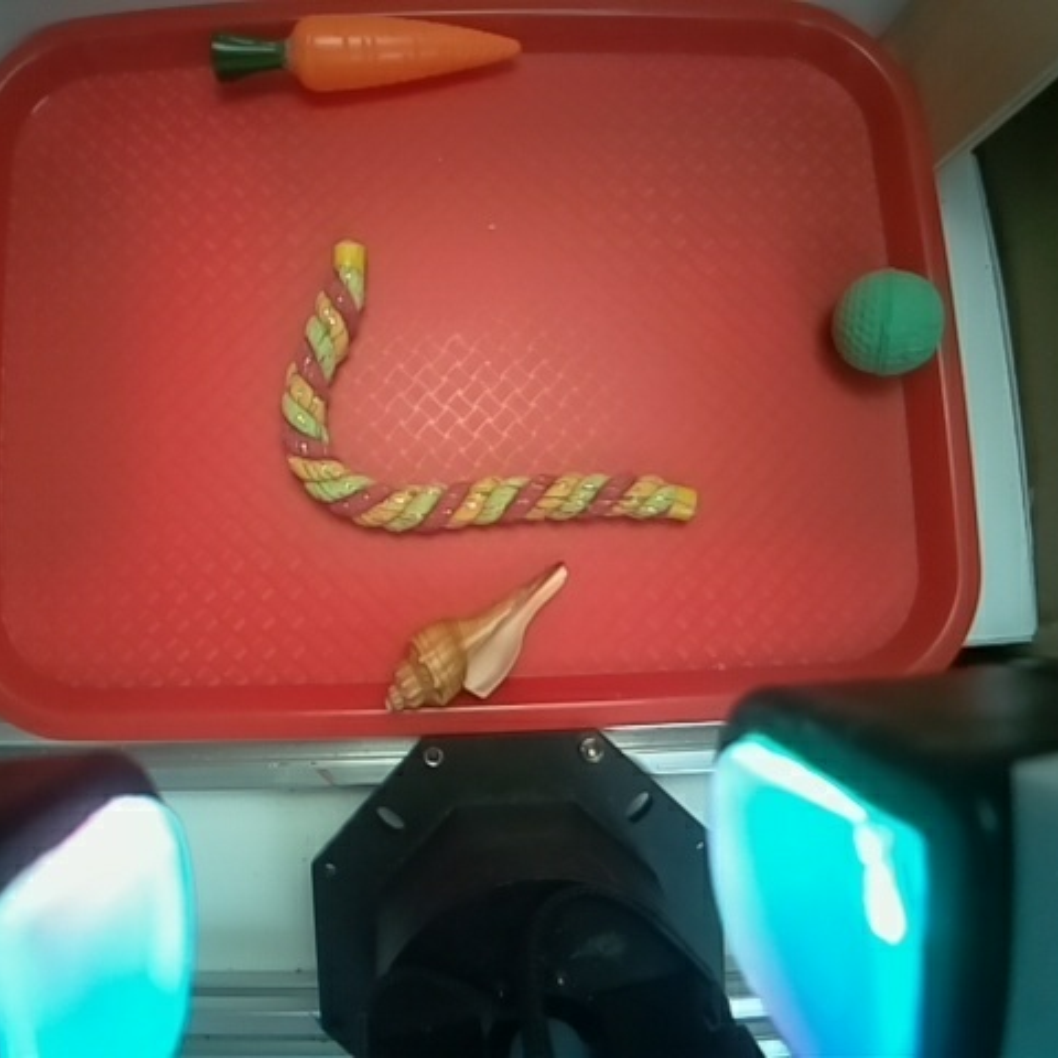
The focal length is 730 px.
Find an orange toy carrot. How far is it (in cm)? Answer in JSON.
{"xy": [375, 49], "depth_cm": 30.5}
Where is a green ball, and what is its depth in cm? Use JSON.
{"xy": [887, 325], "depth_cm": 28.5}
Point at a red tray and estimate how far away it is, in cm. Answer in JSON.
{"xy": [115, 331], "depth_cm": 30.8}
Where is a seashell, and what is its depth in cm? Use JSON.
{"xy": [472, 640], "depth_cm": 27.8}
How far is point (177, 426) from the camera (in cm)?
30.4
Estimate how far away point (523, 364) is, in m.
0.31
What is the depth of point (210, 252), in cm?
31.1
